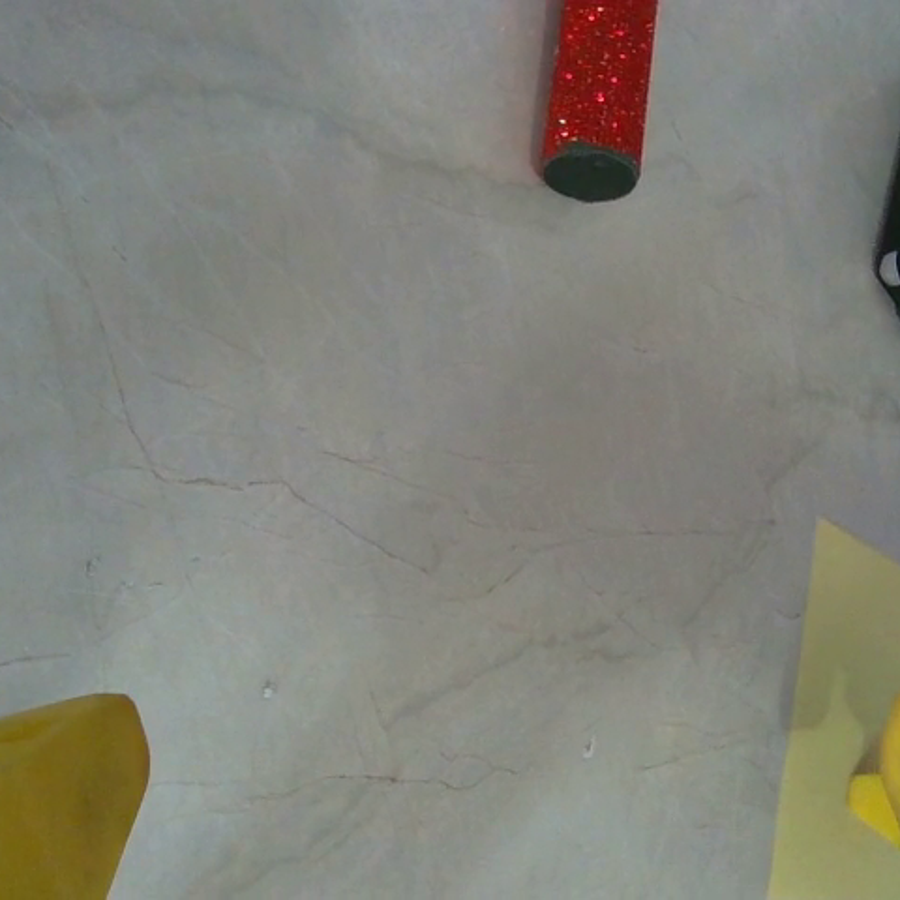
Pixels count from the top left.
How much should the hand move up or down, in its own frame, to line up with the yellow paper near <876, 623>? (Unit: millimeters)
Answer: down 216
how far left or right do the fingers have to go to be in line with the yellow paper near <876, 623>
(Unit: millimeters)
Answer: right 226
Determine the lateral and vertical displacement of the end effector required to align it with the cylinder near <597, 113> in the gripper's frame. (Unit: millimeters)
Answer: right 34, up 66
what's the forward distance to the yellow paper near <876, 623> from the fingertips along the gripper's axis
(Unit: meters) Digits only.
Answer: 0.286
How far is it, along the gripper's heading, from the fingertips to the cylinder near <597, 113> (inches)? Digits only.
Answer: 9.2
